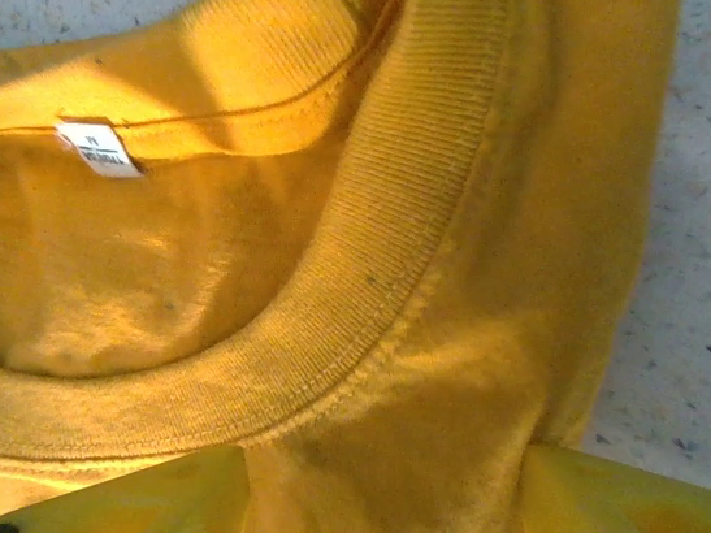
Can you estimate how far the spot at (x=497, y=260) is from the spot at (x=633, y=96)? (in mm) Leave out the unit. 38
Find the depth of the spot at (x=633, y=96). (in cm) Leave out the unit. 8.9
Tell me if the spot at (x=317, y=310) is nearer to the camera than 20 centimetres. Yes.
